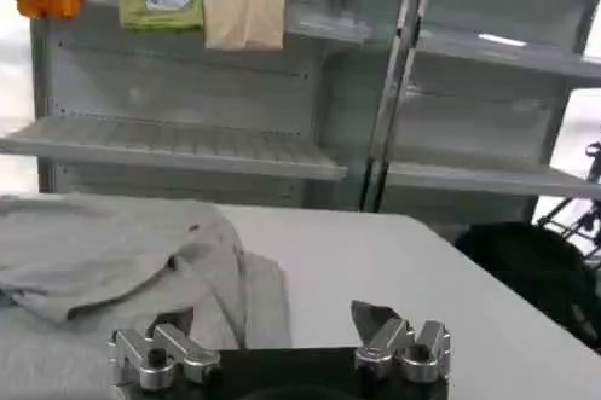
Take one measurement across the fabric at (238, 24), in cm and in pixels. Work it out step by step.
True span ~ 18.8 cm
Edge pixels: (204, 24), (283, 24)
Apparent span = 283 - 204 = 79 px
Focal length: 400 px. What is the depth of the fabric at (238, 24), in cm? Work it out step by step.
Depth = focal length * true span / apparent span = 400 * 18.8 / 79 = 95.2 cm
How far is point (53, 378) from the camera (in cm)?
23.6
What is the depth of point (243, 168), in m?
1.073
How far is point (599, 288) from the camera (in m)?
1.422
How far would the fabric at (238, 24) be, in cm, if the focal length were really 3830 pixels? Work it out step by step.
Depth = focal length * true span / apparent span = 3830 * 18.8 / 79 = 911.4 cm
